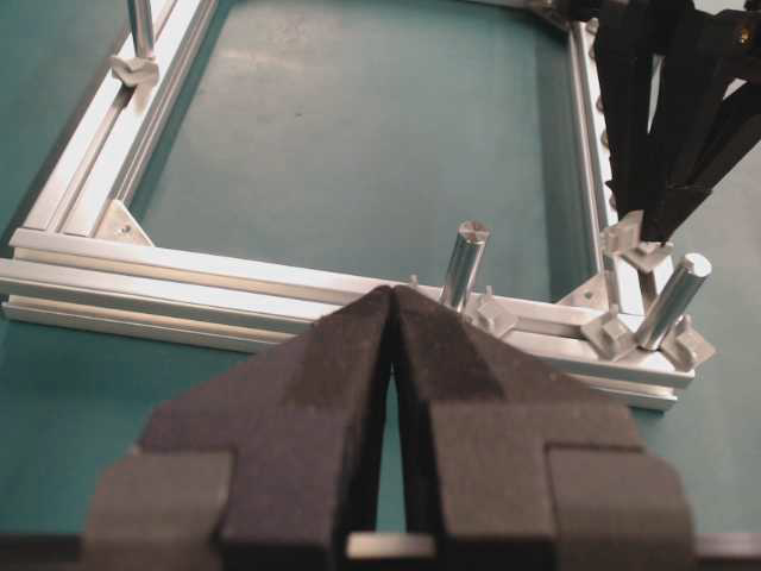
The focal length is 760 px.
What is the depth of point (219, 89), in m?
0.465
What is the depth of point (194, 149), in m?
0.427
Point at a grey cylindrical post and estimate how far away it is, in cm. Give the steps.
Position in the image: (693, 270)
Endpoints: (661, 293), (684, 310)
Size in pixels = √((684 − 661)² + (310 − 293)²) = 29 px
Physical size ≈ 1.1 cm
Depth = focal length × physical size / size in pixels = 760 × 1.1 / 29 = 28.8 cm
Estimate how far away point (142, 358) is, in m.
0.335
